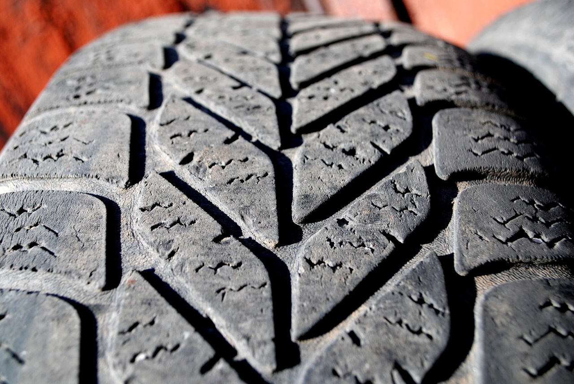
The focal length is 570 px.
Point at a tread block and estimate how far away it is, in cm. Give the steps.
Location: (211, 270)
Endpoints: (145, 180), (274, 368)
Size in pixels = √((274 − 145)² + (368 − 180)²) = 228 px
Actual size ≈ 5.3 cm
Depth = focal length × actual size / size in pixels = 570 × 5.3 / 228 = 13.2 cm
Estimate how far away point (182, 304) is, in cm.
12.8
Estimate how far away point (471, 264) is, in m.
0.134
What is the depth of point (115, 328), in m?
0.124
